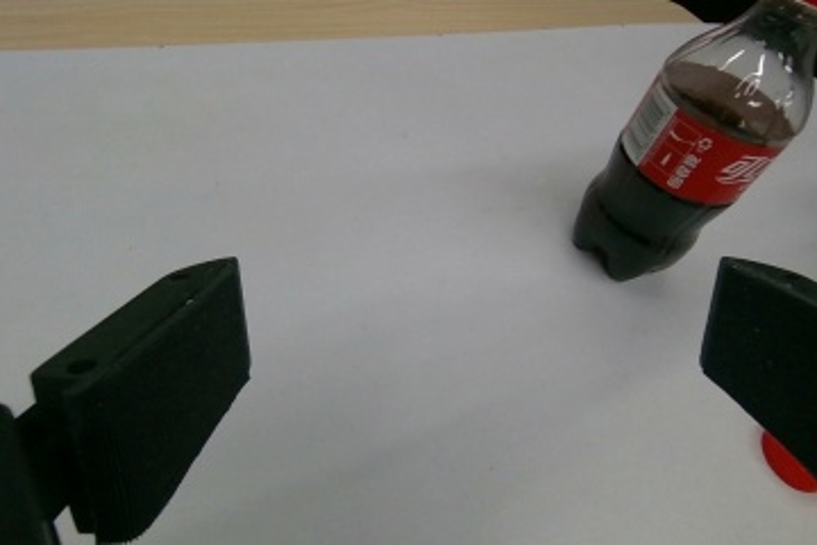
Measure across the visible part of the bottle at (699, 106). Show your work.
Real span ≈ 5.9 cm
Edges: (662, 71), (766, 168)
Apparent span = √((766 - 662)² + (168 - 71)²) = 142 px
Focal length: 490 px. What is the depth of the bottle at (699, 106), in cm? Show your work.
Distance from the camera = focal length · real span / apparent span = 490 · 5.9 / 142 = 20.4 cm
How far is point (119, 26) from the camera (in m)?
0.333
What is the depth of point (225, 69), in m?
0.305
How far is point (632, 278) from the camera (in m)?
0.264
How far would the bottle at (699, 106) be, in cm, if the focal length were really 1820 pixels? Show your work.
Distance from the camera = focal length · real span / apparent span = 1820 · 5.9 / 142 = 75.6 cm
